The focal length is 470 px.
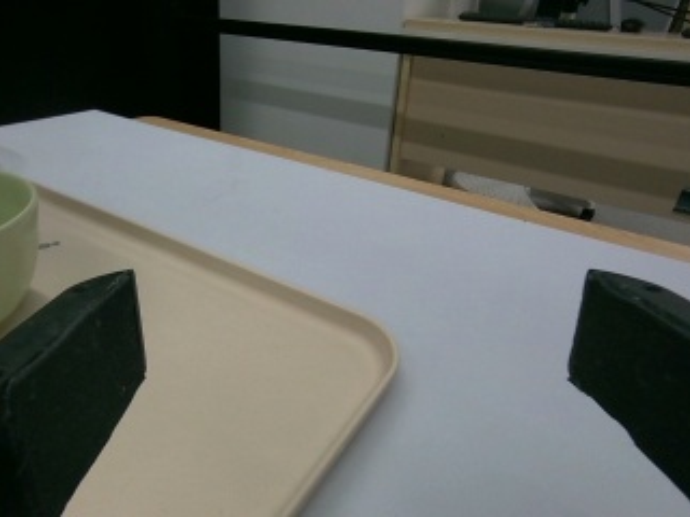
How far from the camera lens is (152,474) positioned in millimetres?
170

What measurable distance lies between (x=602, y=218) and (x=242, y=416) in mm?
1983

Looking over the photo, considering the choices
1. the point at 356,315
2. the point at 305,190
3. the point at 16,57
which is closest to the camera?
the point at 356,315

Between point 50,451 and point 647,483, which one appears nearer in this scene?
point 50,451

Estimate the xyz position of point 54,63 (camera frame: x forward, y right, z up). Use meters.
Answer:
(1.214, -0.785, 0.530)

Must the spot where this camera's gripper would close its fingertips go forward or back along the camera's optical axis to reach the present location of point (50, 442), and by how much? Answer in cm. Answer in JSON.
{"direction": "back", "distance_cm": 4.9}

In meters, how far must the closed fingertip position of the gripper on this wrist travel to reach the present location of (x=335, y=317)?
0.15

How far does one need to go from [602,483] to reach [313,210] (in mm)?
280

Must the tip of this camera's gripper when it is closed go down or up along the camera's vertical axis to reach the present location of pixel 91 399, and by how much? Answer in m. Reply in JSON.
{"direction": "down", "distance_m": 0.017}

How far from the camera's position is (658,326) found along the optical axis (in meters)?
0.07

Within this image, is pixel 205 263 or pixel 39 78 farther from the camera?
pixel 39 78

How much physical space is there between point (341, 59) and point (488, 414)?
1511mm

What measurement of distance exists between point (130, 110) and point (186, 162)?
45.94 inches

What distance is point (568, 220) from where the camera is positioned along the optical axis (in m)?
0.47

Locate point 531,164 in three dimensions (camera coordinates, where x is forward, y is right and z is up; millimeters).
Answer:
(1390, 538, 272)

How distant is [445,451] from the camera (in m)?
0.19

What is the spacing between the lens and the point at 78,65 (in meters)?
1.27

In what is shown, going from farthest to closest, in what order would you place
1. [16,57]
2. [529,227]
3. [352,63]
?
[352,63]
[16,57]
[529,227]

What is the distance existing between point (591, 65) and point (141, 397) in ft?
3.43

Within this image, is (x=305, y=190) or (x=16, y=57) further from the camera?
(x=16, y=57)

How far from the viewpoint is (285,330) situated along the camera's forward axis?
25.1cm

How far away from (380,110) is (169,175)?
1.19 meters

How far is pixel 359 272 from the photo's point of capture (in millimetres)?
316

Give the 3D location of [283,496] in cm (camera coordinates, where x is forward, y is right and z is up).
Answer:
(16.8, -2.2, -8.6)

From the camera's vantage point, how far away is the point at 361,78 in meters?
1.53

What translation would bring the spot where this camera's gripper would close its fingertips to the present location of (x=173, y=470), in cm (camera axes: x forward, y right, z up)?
(6.0, -6.6, -7.4)

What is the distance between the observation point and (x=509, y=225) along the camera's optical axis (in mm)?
405
